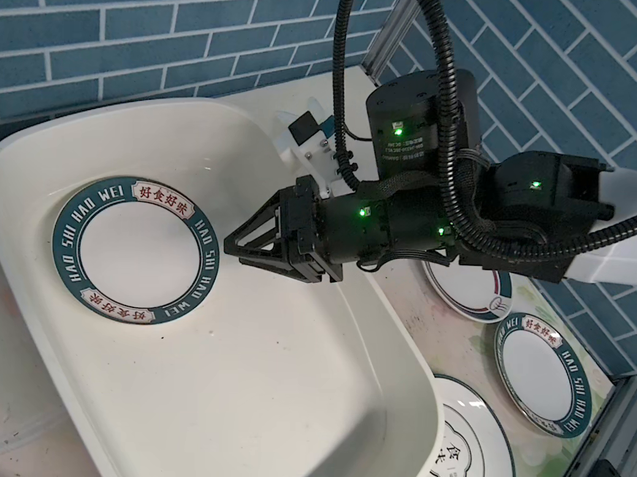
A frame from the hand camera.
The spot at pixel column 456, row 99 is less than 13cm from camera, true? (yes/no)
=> no
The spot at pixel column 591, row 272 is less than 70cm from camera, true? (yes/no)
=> yes
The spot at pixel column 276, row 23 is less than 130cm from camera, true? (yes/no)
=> yes
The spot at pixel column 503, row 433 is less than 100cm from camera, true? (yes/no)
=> yes
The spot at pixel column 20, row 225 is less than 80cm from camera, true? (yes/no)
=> yes
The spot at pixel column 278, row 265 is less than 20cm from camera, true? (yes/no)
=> no
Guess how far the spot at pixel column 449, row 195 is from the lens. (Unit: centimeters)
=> ~29.5cm
